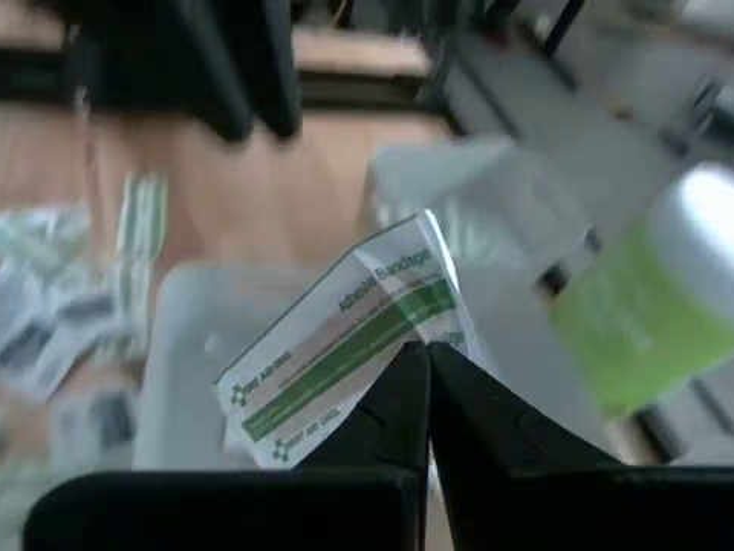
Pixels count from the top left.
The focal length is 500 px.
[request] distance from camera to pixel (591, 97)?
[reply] roughly 113.5 inches
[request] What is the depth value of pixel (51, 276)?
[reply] roughly 14.6 inches
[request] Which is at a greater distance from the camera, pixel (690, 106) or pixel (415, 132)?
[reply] pixel (690, 106)
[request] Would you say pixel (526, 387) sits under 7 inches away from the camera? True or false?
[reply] false
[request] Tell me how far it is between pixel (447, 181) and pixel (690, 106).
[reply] roughly 140.3 inches
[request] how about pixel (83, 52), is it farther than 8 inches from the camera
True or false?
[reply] true
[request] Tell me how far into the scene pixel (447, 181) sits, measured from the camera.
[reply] roughly 20.8 inches
